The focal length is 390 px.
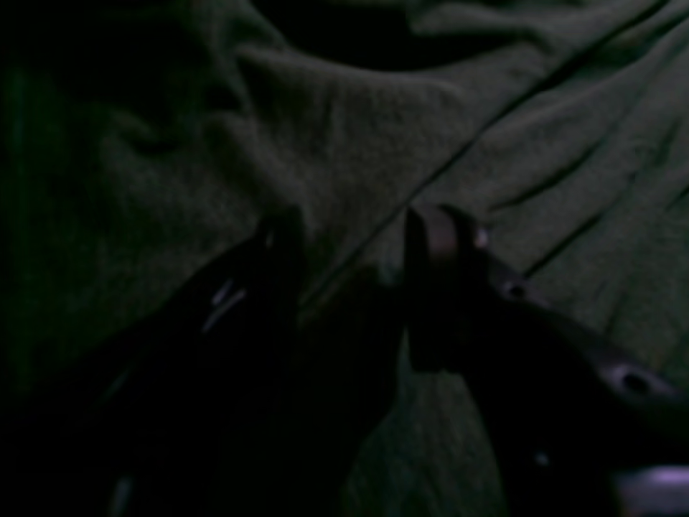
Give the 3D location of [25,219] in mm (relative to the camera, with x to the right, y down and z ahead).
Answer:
(-81, -10, 103)

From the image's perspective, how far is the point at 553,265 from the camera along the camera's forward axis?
0.156m

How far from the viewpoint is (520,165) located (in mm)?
157

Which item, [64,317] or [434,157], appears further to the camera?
[434,157]

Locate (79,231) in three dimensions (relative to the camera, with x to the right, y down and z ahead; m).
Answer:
(-0.070, -0.007, 0.107)

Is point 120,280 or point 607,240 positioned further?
point 607,240

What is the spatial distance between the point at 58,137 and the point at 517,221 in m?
0.156

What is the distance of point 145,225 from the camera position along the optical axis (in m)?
0.111

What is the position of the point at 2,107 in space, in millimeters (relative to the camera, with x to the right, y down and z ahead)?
(-95, -42, 113)

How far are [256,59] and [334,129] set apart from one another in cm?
3.3

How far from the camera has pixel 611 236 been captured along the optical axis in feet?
0.547

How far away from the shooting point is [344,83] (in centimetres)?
13.6

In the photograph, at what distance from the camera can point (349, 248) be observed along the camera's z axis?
0.419 feet

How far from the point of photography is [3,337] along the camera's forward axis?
0.097m

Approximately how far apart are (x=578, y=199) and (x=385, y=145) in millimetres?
93

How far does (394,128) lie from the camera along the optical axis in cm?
13.8

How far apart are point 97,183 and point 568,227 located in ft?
0.553

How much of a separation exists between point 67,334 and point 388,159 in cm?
10.6

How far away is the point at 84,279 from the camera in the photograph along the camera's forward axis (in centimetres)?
10.5

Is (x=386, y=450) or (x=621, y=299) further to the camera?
(x=621, y=299)

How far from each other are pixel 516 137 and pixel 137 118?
13.9 centimetres
